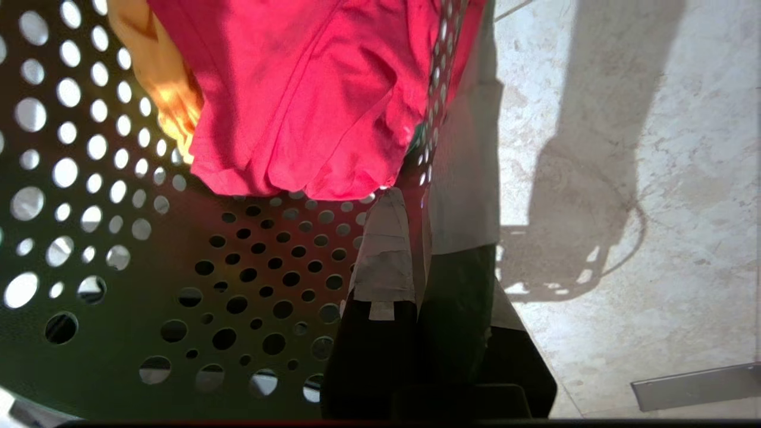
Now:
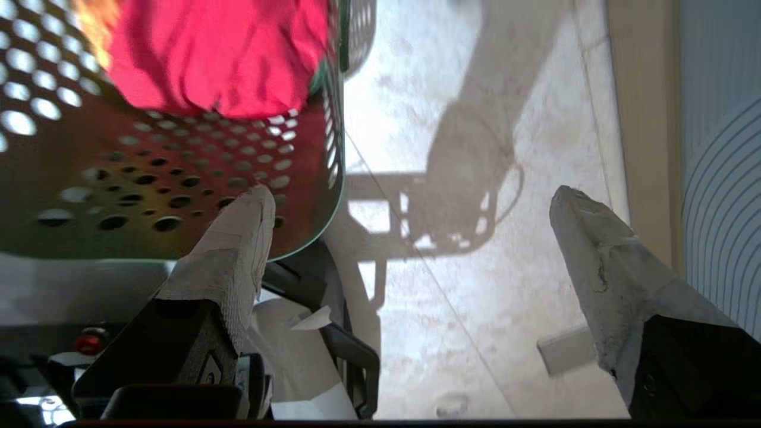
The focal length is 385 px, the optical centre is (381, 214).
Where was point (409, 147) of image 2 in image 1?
[511, 202]
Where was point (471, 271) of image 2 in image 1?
[565, 316]
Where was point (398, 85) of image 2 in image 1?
[504, 139]
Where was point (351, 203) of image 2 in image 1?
hidden
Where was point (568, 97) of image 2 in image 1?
[725, 145]
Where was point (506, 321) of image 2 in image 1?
[598, 361]
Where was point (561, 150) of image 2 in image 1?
[701, 202]
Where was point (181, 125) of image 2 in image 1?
[267, 210]
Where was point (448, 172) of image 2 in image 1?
[553, 228]
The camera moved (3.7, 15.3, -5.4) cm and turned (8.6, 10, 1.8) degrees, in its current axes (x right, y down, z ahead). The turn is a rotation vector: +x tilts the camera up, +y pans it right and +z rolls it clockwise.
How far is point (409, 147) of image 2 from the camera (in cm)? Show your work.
Match in image 1: (511, 202)
Lens distortion: small
Without the rotation = (511, 202) rotated by (-8.6, -10, -1.8) degrees = (441, 257)
Parallax in y = 257 - 147 = 110 px
Pixels from centre = 257 - 214 = 43 px
Depth = (focal length · move down - pixels from centre · move ahead) / parallax = (385 · 15.3 - 43 · (-5.4)) / 110 = (5890.5 - (-232.2)) / 110 = 6122.7 / 110 = 55.7 cm
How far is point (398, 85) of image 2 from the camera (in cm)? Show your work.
Match in image 1: (504, 139)
Lens distortion: small
Without the rotation = (504, 139) rotated by (-8.6, -10, -1.8) degrees = (430, 197)
Parallax in y = 197 - 85 = 112 px
Pixels from centre = 197 - 214 = -17 px
Depth = (focal length · move down - pixels from centre · move ahead) / parallax = (385 · 15.3 - (-17) · (-5.4)) / 112 = (5890.5 - 91.8) / 112 = 5798.7 / 112 = 51.8 cm
